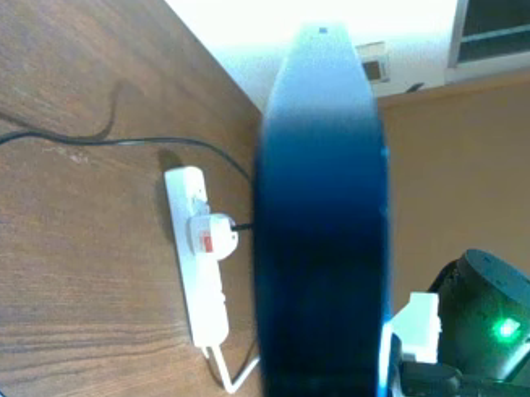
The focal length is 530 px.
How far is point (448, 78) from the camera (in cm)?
98.4
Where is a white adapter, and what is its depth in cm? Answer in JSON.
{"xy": [205, 234], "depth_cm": 57.1}
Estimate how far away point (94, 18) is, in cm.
48.0
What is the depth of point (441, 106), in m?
1.007
